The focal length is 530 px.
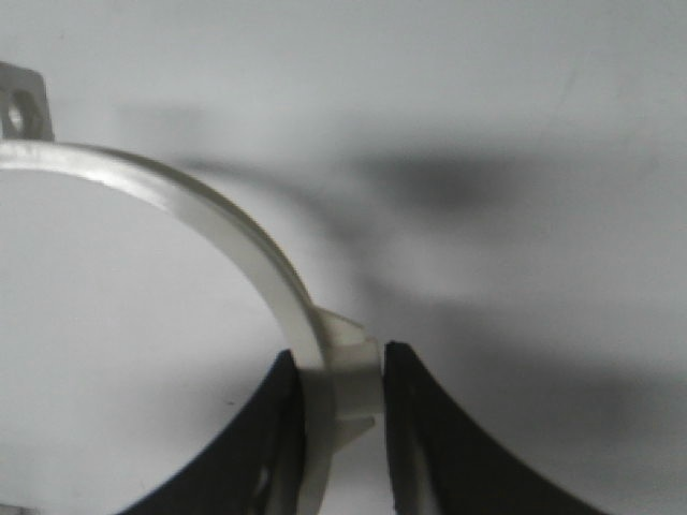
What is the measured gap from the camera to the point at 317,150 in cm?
16.7

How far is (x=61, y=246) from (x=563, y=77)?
170 mm

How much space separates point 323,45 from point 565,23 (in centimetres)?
7.5

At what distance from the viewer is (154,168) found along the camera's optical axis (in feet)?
0.340

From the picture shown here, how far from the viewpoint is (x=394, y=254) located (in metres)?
0.169

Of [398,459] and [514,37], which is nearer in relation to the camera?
[398,459]

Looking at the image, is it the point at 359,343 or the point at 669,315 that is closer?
the point at 359,343

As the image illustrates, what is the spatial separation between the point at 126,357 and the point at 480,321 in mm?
117

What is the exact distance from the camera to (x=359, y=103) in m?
0.167

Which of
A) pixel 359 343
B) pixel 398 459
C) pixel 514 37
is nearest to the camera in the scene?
pixel 398 459

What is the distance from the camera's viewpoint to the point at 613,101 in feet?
0.542

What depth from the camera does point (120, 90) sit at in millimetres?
172

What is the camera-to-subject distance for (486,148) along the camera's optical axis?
167 mm

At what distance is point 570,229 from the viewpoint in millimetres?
168

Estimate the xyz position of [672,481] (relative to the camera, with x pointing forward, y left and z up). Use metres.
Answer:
(0.172, -0.108, -0.077)

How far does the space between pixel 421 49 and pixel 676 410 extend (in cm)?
14.1

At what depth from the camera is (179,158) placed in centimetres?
17.2

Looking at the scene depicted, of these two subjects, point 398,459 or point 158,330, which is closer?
point 398,459

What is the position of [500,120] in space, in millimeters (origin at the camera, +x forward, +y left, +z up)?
(166, -50, 39)

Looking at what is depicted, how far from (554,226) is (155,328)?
5.29 inches

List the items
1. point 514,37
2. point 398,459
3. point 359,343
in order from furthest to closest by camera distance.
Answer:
1. point 514,37
2. point 359,343
3. point 398,459

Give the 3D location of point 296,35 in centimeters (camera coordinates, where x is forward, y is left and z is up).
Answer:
(16.6, 1.3, 6.5)

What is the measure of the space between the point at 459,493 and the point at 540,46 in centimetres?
14.4
